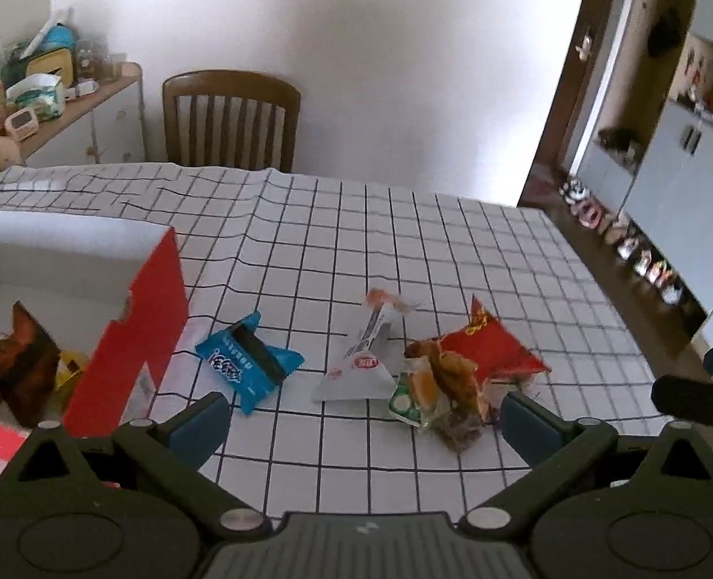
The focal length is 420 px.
> How far off is the spot at pixel 522,82 from whoever took this picture, in m?
1.10
> Which object has the greater depth, the spot at pixel 691,115 or the spot at pixel 310,78?
spot at pixel 691,115
> Which of these two is further from the camera: the spot at pixel 609,36, the spot at pixel 569,132?
spot at pixel 569,132
> What's the camera depth reading for the spot at pixel 384,87, in m?
1.13
> Camera distance of the spot at pixel 409,172, in m?
1.32
> How far is the spot at pixel 384,87 located from the spot at pixel 609,36, in m?
2.30
